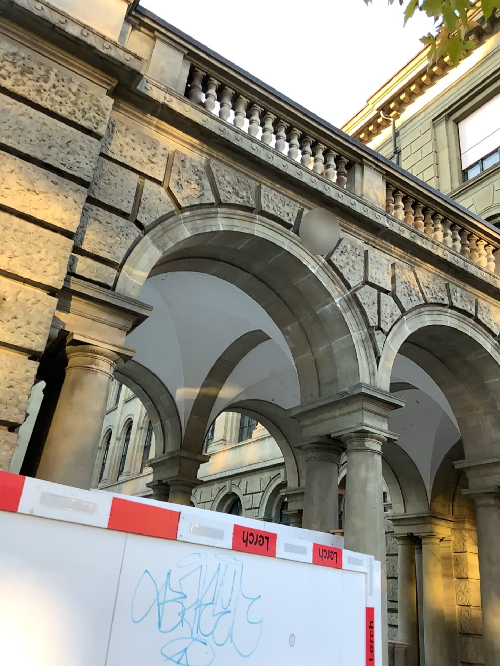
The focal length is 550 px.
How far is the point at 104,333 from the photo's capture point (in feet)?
14.3

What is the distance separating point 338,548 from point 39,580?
278 cm

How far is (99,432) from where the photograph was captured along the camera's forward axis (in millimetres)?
4191

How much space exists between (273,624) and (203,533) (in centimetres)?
97

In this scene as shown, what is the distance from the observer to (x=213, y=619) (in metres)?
3.19

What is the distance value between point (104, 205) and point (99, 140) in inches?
23.0

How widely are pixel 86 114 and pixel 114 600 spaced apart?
3.83 metres

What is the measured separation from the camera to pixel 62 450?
3.99 m

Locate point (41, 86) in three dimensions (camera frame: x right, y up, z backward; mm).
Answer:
(-1700, 1972, -4543)

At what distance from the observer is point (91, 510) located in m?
2.59

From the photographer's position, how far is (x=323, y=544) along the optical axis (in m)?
4.27

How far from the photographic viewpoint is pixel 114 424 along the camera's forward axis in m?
4.29

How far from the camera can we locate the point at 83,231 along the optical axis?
4.43 metres

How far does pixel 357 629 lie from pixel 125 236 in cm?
384

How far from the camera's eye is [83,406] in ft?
13.7

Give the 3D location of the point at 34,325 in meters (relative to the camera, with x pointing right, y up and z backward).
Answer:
(-1.51, 0.01, -3.90)

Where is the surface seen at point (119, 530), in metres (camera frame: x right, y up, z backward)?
(-0.64, -1.01, -2.74)
